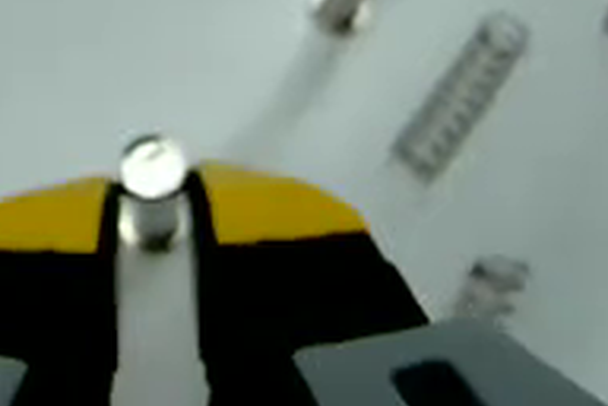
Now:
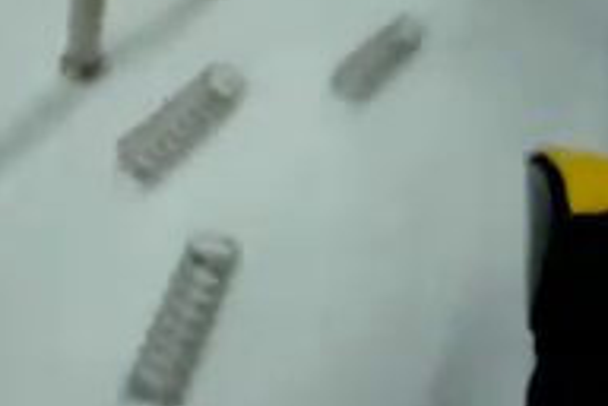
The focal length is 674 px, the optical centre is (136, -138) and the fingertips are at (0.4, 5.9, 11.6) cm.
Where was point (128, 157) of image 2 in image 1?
[409, 149]
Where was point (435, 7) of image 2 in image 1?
out of view
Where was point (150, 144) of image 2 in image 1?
[435, 133]
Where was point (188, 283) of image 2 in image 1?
[475, 309]
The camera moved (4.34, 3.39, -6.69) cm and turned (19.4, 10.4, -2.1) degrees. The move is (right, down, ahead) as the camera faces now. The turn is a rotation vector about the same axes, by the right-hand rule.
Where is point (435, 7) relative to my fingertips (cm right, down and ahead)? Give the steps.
Match in image 1: out of view, so can't triangulate
Depth by eye ≈ 28.9 cm
Right of the camera ≈ 14.0 cm
Down from the camera ≈ 6.8 cm
Offset = (right, down, depth) - fingertips = (14.0, 6.8, 28.9) - (0.4, 5.9, 11.6) = (13.6, 0.9, 17.3) cm
If I closed now, would that point be between the fingertips? no
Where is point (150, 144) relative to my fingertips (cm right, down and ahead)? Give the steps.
Match in image 1: (435, 133)
Lens distortion: noticeable, but triangulation still works here
With the camera's turn undone = (435, 133) rotated by (-19.4, -10.4, 2.1) degrees = (331, 432)
Disparity in y = 432 - 144 = 288 px
Pixels from centre = 432 - (-138) = 570 px
Depth = (focal length * move down - pixels from centre * move ahead) / disparity = (674 * 3.39 - 570 * (-6.69)) / 288 = (2284.86 - (-3813.3)) / 288 = 6098.16 / 288 = 21.2 cm
Right of the camera ≈ 0.5 cm
Down from the camera ≈ 9.4 cm
Offset = (right, down, depth) - fingertips = (0.5, 9.4, 21.2) - (0.4, 5.9, 11.6) = (0.1, 3.5, 9.6) cm
If I closed now, would that point be between the fingertips? no
